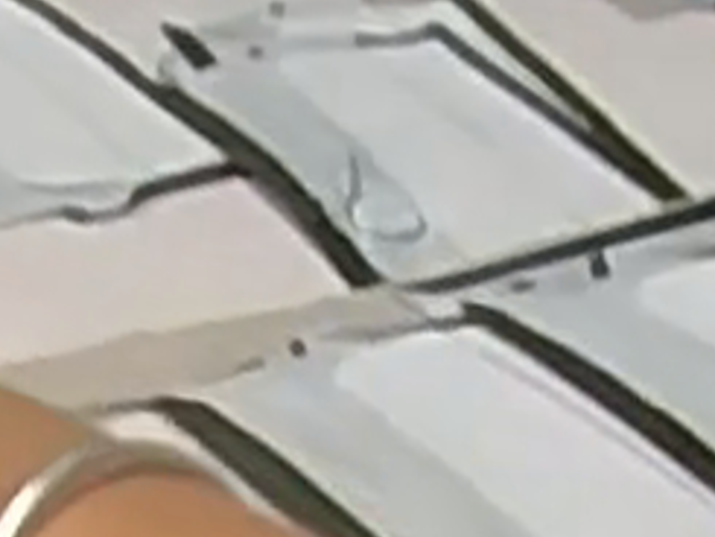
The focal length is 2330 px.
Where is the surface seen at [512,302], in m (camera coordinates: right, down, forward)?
(0.036, 0.008, 0.557)

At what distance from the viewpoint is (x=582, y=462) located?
0.50 m

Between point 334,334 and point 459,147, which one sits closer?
point 334,334

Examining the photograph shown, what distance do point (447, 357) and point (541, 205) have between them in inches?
3.92

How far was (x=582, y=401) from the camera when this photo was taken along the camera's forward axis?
0.51 m

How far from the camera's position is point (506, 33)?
748 mm

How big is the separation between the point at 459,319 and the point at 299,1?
0.24 m

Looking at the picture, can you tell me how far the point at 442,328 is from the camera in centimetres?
54.9

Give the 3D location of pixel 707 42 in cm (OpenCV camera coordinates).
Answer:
(11.3, -7.4, 77.0)

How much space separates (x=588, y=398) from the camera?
51.3cm

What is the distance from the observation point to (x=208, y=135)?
0.68 meters

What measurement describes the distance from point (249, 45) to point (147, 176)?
94 millimetres

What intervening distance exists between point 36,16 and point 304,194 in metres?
0.15

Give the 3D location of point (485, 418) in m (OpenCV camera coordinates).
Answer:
(0.028, 0.033, 0.516)

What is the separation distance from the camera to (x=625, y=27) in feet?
2.53

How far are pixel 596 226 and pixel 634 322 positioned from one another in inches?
2.92

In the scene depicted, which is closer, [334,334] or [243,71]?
[334,334]

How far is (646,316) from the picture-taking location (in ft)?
1.78

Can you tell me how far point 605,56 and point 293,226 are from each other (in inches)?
6.04

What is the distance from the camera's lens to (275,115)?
2.293ft
